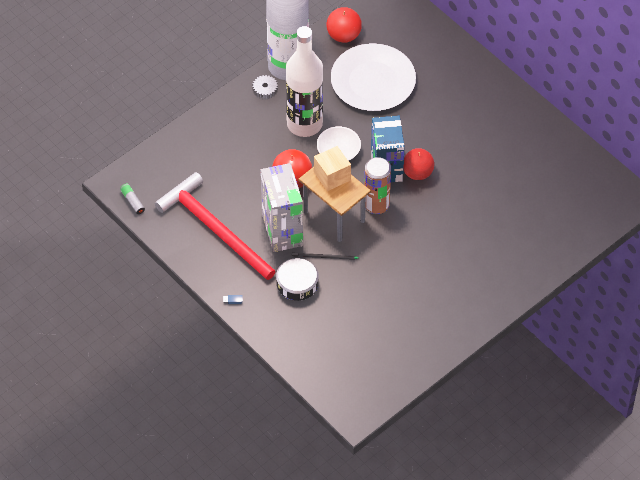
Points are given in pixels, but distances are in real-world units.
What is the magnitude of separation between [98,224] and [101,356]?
0.39 meters

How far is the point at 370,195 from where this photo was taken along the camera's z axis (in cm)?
496.5

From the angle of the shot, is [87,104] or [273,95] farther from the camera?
[87,104]

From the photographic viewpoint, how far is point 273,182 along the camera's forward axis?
4.87 meters

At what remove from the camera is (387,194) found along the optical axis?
16.313ft

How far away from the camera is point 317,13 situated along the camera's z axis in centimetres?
644.9

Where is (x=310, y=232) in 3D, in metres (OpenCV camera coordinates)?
(-0.019, -0.015, 4.993)

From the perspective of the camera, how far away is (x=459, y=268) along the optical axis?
194.67 inches

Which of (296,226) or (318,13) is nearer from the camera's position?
(296,226)

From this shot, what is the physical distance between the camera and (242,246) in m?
4.94

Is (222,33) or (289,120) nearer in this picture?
(289,120)

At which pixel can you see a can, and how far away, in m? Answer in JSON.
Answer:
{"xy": [378, 185], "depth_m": 4.929}

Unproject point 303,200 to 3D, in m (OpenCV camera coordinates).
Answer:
(-0.034, -0.081, 4.985)

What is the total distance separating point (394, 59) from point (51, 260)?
1210mm

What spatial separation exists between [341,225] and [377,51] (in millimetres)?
493

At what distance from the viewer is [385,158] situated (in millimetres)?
4992

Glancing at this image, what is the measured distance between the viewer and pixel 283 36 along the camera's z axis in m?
5.09

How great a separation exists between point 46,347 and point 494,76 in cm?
135.9
